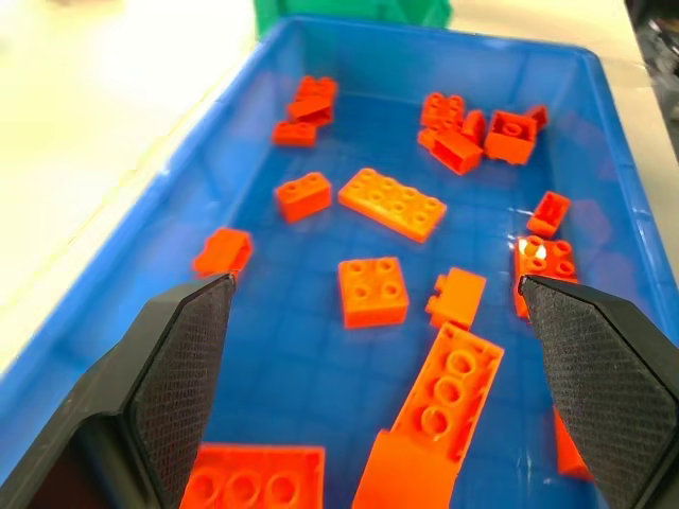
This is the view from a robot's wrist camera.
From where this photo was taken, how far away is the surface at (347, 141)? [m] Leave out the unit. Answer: 0.312
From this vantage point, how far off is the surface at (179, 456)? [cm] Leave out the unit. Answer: 6.9
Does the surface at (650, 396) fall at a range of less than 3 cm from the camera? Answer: no
